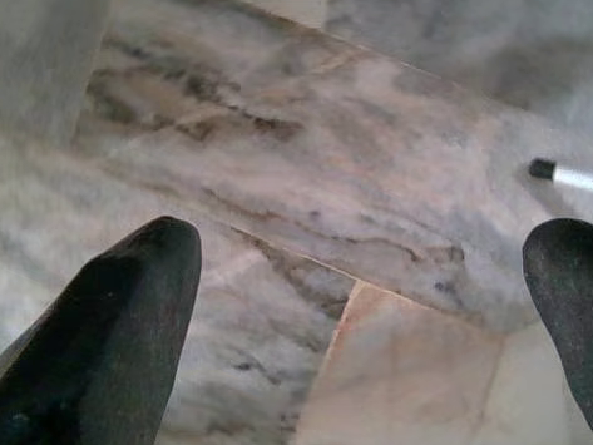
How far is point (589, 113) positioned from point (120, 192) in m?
0.661

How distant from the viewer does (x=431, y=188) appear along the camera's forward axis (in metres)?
0.684

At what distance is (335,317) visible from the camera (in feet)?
2.177

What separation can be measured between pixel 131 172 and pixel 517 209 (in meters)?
0.526

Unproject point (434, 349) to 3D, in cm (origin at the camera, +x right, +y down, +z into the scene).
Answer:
(17.9, 16.4, 65.8)

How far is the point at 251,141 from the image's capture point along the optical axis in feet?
2.292

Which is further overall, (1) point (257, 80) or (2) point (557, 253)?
(1) point (257, 80)

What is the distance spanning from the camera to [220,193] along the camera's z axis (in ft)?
2.263

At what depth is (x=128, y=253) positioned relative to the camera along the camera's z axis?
0.081m

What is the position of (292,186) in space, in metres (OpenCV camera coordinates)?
(-0.005, -0.049, 0.689)

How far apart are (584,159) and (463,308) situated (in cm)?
27.1

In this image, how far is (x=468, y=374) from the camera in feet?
2.145

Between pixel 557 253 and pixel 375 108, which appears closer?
pixel 557 253

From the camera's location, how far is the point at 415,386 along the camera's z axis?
65.2 cm

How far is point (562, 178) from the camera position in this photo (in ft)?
2.153

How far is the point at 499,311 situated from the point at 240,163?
0.398 metres

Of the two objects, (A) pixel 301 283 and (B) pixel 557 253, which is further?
(A) pixel 301 283

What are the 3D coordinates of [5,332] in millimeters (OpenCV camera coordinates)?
(-372, 141, 674)

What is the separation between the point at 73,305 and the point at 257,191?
624mm

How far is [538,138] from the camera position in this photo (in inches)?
27.16

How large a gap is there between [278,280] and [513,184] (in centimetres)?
34.4
